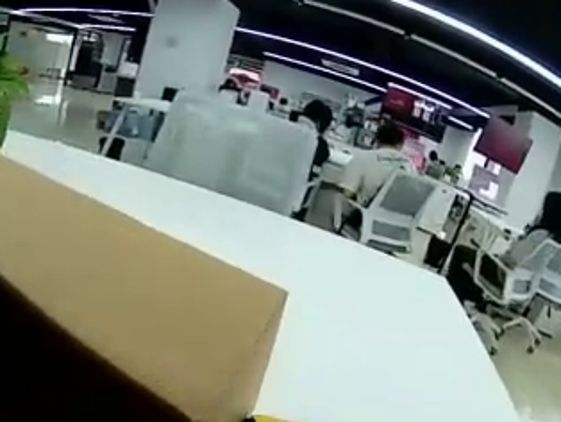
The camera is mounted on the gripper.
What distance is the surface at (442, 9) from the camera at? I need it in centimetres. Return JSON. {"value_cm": 329.3}
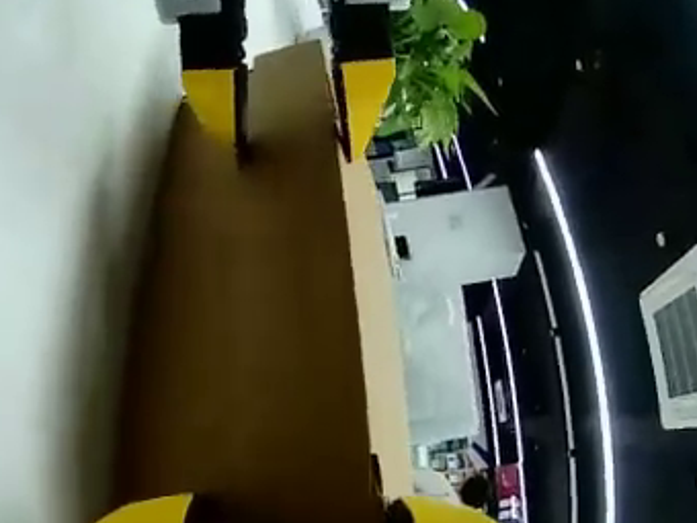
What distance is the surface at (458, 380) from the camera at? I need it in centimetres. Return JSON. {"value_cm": 112.4}
